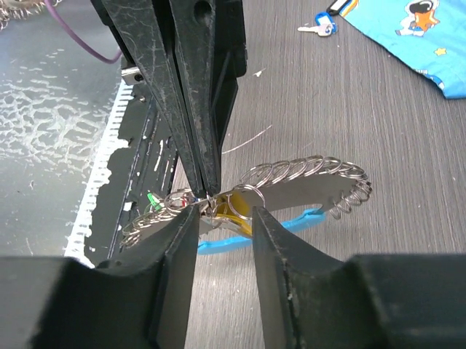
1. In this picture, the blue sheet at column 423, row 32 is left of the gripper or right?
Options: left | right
right
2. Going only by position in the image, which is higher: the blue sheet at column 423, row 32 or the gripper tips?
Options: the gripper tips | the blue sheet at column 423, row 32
the blue sheet at column 423, row 32
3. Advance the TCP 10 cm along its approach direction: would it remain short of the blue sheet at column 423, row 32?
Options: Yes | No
Yes
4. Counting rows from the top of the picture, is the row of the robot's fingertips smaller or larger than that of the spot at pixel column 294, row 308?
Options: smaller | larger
smaller
